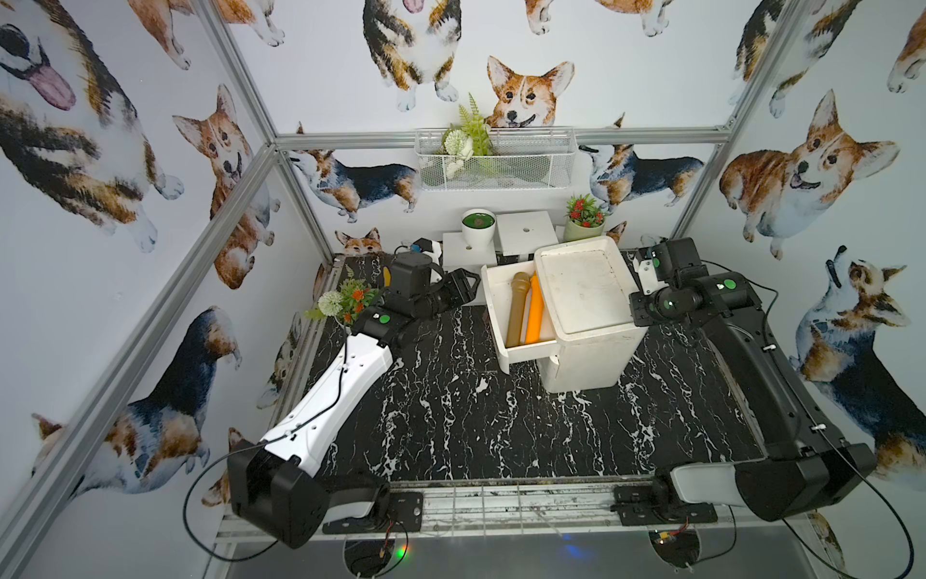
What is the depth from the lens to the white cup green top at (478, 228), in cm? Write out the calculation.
Physical size ≈ 12.0 cm
Opposite edges: (478, 207), (478, 248)
Apparent size = 248 - 207 = 41 px
Focal length ≈ 360 px
Depth = focal length · physical size / apparent size = 360 · 12.0 / 41 = 105.4 cm
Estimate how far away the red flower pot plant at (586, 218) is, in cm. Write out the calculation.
Physical size ≈ 10.8 cm
Opposite edges: (565, 218), (606, 218)
Apparent size = 606 - 565 = 41 px
Depth = focal length · physical size / apparent size = 360 · 10.8 / 41 = 94.8 cm
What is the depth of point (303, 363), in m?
1.006
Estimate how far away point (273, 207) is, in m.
0.949
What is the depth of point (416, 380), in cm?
94.5
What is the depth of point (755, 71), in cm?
84.2
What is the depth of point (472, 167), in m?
0.878
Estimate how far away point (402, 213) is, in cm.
113.9
